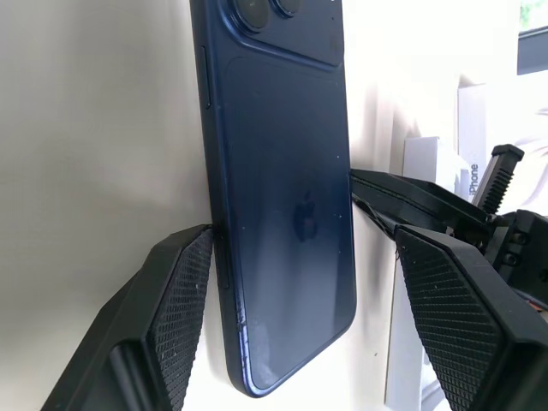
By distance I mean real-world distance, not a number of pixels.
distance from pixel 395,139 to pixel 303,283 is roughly 0.131 metres
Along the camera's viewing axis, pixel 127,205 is 0.086 metres out.
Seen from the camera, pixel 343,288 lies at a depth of 0.149 metres.
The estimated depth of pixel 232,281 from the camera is 0.101 metres.
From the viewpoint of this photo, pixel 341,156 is 0.146 metres away.
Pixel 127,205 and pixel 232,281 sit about 0.037 metres from each other.
